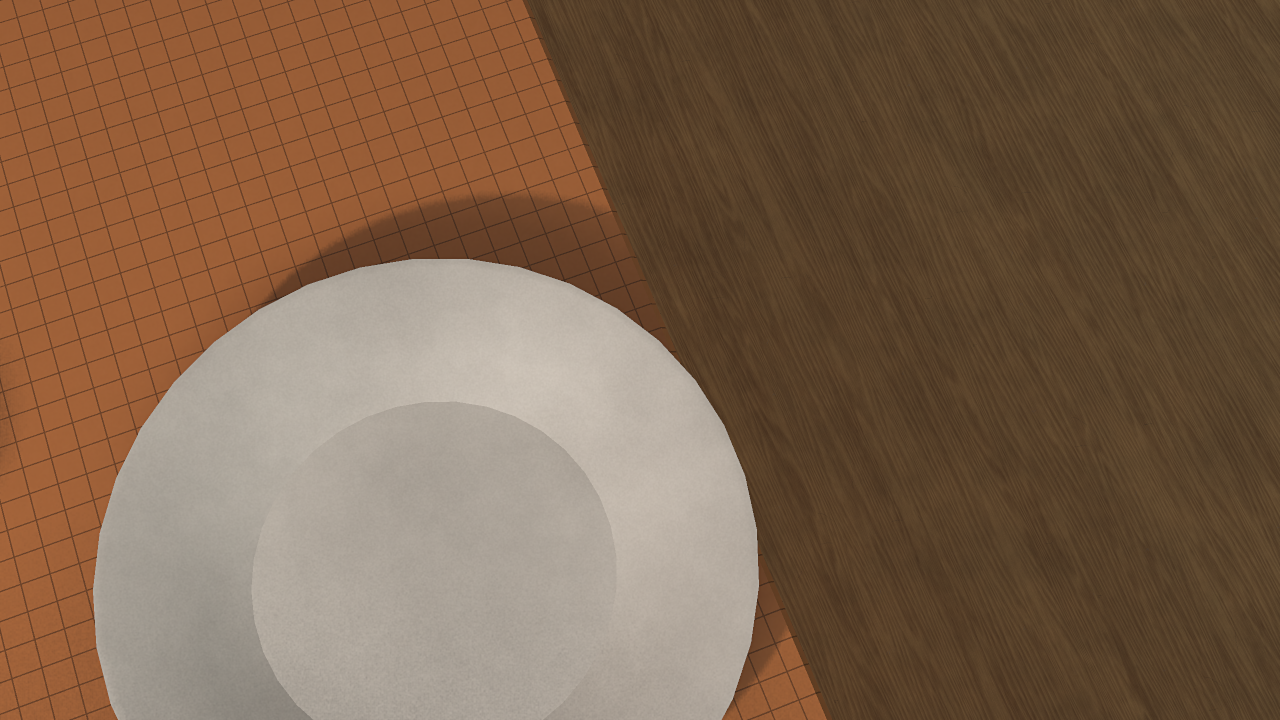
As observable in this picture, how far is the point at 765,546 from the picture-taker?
1.131m

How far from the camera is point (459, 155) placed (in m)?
0.541

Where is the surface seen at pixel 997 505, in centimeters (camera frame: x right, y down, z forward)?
(26.6, 10.8, 114.5)

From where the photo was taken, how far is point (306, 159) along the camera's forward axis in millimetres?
540

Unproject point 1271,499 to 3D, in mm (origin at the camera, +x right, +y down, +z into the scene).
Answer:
(471, 104, 1150)

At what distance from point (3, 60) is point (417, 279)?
0.598ft

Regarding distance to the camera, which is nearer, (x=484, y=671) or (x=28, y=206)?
(x=484, y=671)

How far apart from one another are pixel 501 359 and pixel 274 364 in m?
0.073

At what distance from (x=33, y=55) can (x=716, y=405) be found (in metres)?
0.691

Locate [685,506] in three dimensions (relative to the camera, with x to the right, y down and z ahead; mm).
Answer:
(14, 46, 482)

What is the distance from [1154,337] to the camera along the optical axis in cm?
119.5

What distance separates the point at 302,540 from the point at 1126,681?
782 mm

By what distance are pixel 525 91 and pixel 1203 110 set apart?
0.884 meters

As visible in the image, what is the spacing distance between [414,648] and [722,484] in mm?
108

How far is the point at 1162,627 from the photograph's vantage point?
1.115m

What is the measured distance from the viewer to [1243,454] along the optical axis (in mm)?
1163

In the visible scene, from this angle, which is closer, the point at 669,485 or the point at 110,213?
the point at 669,485

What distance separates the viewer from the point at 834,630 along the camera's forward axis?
111.0cm

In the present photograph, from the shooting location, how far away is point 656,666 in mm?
467

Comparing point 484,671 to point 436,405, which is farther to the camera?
point 436,405

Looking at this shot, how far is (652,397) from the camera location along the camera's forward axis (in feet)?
1.614
